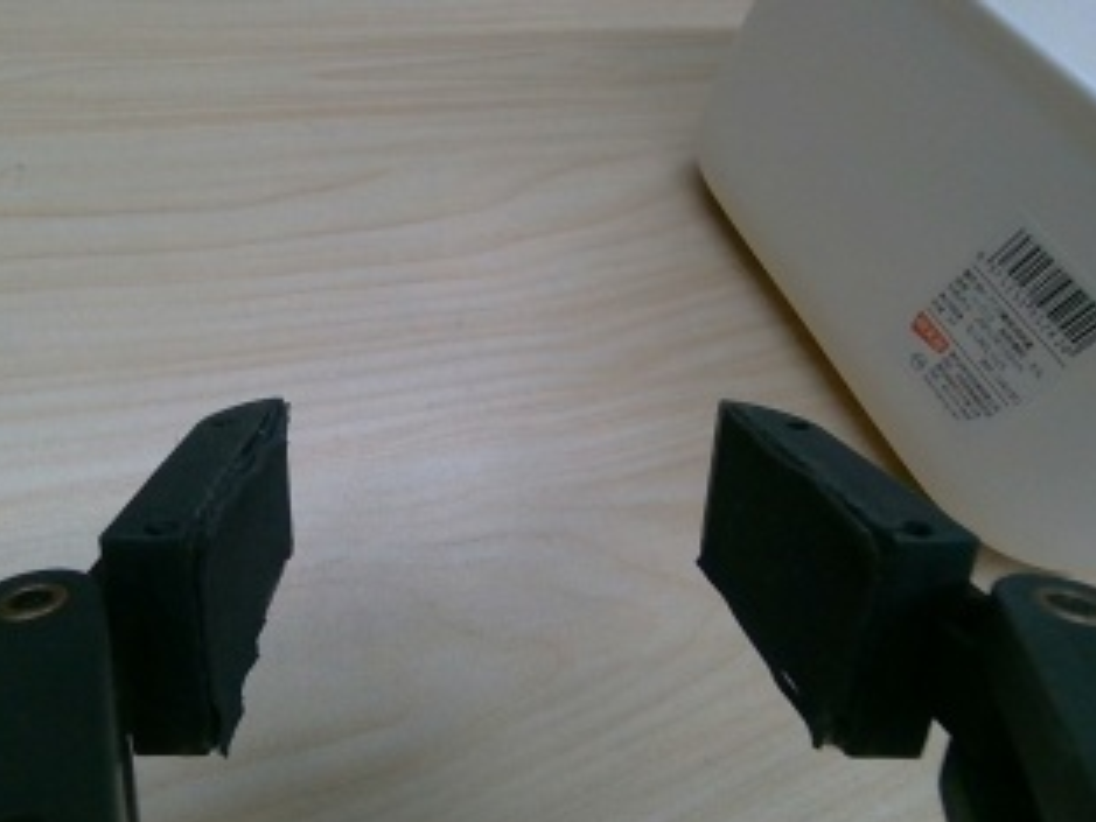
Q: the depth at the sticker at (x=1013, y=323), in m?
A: 0.146 m
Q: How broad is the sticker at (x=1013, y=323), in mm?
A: 35 mm
